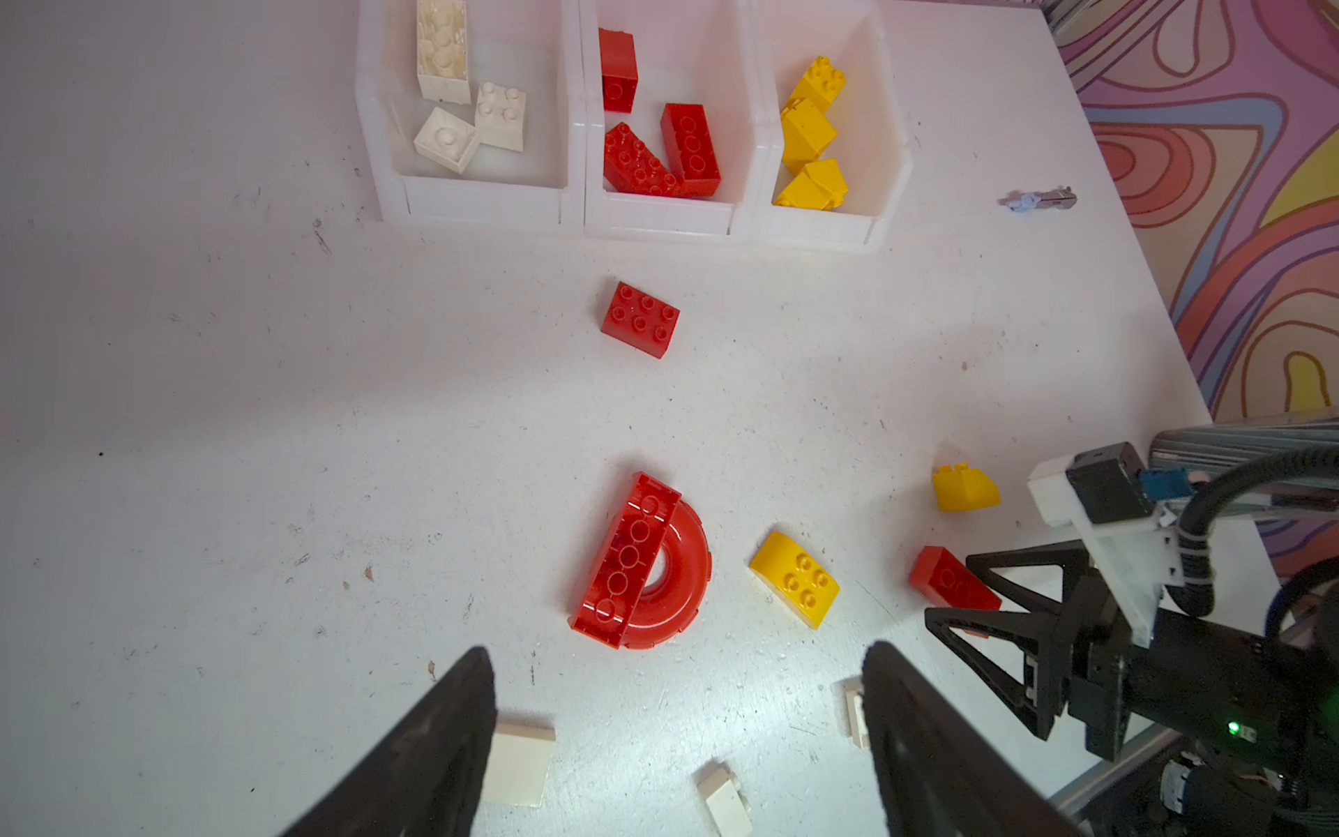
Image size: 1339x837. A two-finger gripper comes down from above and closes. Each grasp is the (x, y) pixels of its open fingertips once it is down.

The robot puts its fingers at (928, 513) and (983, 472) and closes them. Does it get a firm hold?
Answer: Yes

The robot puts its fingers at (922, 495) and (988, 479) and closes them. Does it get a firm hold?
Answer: Yes

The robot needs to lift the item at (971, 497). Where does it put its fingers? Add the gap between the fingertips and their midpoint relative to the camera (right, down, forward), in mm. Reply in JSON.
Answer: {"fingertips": [[937, 460], [957, 525]], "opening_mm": 50, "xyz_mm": [224, 61, 382]}

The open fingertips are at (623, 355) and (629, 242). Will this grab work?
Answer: No

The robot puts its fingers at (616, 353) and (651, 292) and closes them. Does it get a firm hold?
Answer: Yes

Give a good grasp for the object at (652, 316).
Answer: [[640, 386], [644, 271]]

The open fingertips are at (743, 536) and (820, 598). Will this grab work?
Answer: No

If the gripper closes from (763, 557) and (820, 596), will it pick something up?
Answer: No

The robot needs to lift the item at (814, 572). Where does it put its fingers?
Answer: [[772, 613], [813, 547]]

